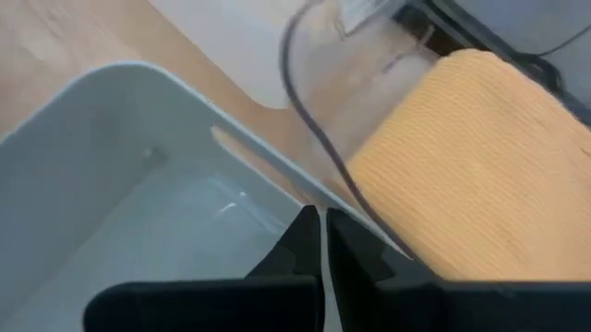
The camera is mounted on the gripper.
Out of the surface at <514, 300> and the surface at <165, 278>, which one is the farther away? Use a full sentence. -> Given the surface at <514, 300> and the surface at <165, 278>, the farther one from the lens is the surface at <165, 278>.
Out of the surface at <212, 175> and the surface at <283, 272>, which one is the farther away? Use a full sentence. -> Given the surface at <212, 175> and the surface at <283, 272>, the farther one from the lens is the surface at <212, 175>.
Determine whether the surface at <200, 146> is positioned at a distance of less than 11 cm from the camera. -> no
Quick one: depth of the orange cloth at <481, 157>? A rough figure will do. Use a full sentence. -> From the lens, the orange cloth at <481, 157> is about 16 cm away.
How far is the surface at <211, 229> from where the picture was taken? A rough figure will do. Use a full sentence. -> The camera sees the surface at <211, 229> at a depth of 17 cm.
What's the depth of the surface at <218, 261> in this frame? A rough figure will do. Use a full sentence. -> Along the camera's viewing axis, the surface at <218, 261> is 17 cm out.
